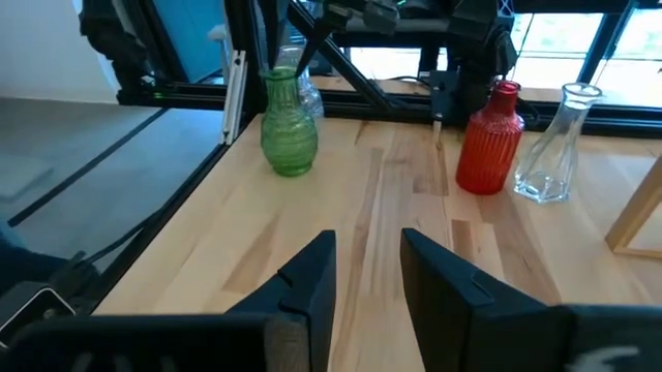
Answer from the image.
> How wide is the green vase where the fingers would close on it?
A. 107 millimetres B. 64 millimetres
B. 64 millimetres
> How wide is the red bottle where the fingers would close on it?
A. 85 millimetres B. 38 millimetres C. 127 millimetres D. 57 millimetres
D. 57 millimetres
